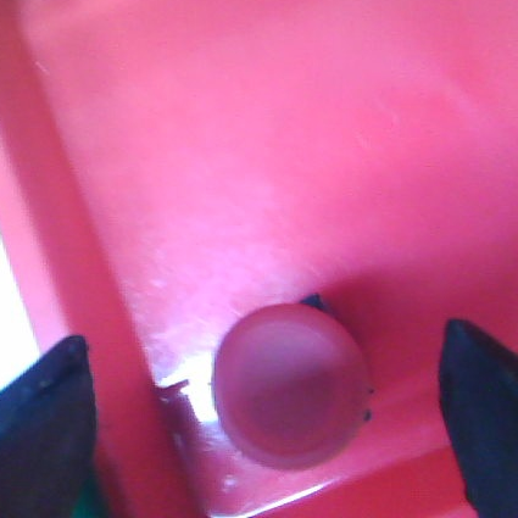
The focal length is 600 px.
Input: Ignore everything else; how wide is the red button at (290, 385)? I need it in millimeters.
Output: 36 millimeters
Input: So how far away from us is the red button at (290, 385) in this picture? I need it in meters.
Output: 0.139 meters
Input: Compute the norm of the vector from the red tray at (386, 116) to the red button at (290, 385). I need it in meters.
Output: 0.118 meters
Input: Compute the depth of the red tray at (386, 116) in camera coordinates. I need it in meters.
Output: 0.221 meters
